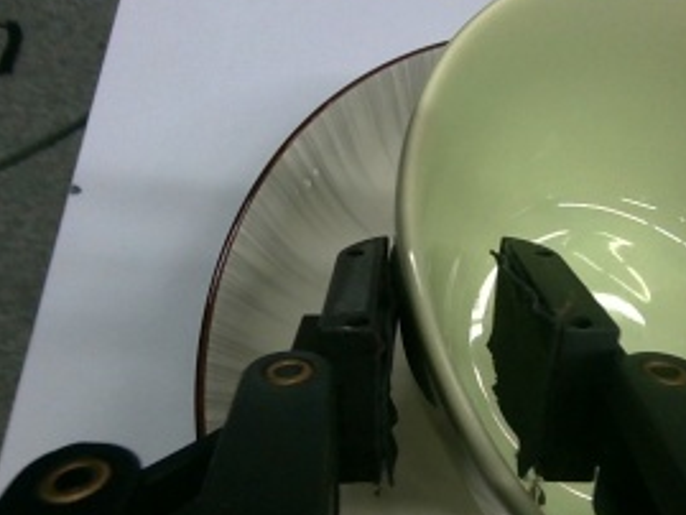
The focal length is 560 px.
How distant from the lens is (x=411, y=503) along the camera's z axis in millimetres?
123

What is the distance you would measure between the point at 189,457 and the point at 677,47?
0.410 feet

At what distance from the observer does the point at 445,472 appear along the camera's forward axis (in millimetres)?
125

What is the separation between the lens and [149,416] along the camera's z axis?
0.13 meters

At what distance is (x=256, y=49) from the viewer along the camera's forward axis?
17.4 centimetres

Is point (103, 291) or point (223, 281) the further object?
point (103, 291)

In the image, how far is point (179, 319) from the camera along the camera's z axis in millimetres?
138

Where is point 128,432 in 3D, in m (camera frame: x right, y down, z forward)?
(-0.047, 0.039, 0.127)

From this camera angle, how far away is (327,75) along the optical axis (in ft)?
0.57

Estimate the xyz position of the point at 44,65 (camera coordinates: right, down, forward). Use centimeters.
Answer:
(-45.5, -29.5, 89.4)

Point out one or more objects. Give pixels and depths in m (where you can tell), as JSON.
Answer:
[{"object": "bowl", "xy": [679, 205]}, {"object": "plate", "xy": [294, 243], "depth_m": 0.128}]

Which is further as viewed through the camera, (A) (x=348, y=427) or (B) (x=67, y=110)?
(B) (x=67, y=110)

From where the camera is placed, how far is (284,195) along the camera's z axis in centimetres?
12.4

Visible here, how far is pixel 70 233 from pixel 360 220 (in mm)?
73

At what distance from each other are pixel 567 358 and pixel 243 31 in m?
0.15

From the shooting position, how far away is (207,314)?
0.11 metres

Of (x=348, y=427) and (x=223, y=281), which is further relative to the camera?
(x=223, y=281)
